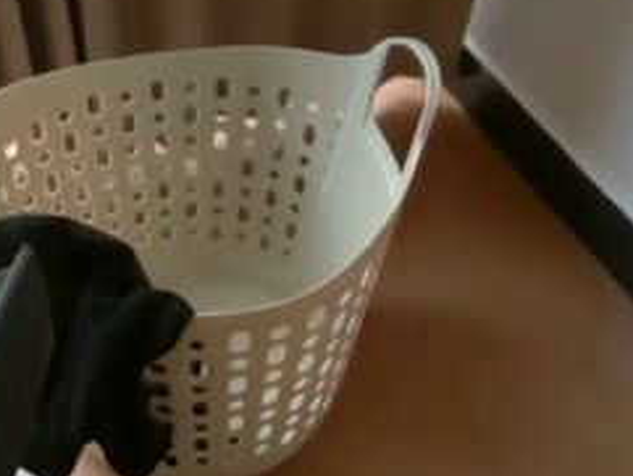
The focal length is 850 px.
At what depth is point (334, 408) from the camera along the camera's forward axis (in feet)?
3.18

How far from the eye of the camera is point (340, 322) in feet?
2.42

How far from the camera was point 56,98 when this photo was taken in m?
0.86

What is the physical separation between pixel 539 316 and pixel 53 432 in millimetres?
685

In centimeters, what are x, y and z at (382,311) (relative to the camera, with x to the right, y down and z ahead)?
(8.3, 9.5, 108.8)

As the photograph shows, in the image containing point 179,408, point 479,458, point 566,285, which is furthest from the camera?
point 566,285

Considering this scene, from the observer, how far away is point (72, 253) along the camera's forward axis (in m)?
0.66

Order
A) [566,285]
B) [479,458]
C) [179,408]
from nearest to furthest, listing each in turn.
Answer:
1. [179,408]
2. [479,458]
3. [566,285]

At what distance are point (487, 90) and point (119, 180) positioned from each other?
2.182 ft

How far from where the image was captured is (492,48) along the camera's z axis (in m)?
1.35

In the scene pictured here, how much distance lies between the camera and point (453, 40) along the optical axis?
1364 millimetres

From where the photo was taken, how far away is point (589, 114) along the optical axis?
117.4 cm

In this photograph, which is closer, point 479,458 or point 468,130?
point 479,458

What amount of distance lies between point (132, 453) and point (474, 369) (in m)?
0.48

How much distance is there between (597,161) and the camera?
1180 mm

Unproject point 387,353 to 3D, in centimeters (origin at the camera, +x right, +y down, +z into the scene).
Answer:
(8.6, 14.2, 104.0)

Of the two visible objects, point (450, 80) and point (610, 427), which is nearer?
point (610, 427)

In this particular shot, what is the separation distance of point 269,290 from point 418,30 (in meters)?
0.52

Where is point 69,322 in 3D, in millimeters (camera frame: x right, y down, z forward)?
(-184, 62, 625)

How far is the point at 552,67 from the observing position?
122.5 centimetres

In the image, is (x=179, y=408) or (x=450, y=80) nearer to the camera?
(x=179, y=408)

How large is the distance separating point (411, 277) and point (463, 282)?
71mm

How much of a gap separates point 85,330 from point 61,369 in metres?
0.04
